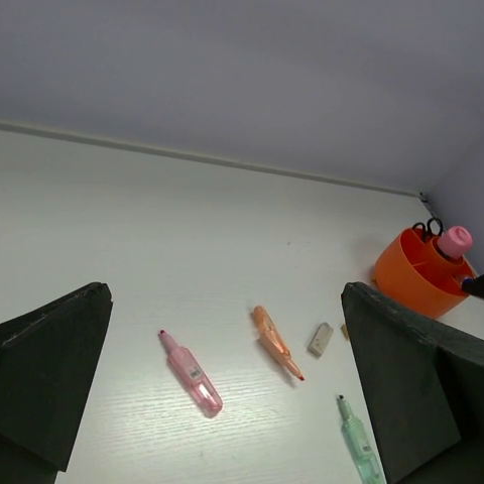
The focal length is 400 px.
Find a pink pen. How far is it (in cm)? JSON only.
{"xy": [183, 362], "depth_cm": 46.4}
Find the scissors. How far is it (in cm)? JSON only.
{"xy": [427, 232], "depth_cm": 69.3}
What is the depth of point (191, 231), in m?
0.620
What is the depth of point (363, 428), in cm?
49.7
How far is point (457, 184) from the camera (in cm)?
97.8
